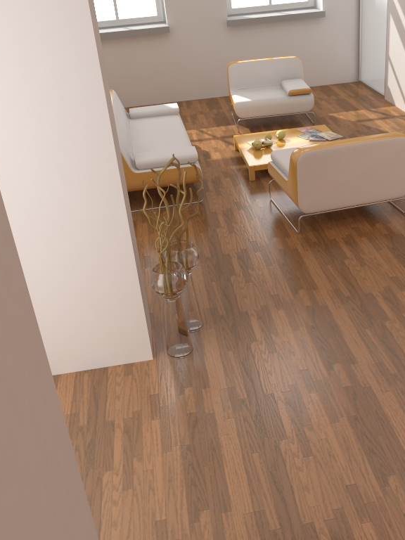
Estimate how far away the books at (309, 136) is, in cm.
641.0
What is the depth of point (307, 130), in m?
6.56
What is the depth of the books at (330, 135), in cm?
632.3
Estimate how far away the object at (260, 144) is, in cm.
617.8
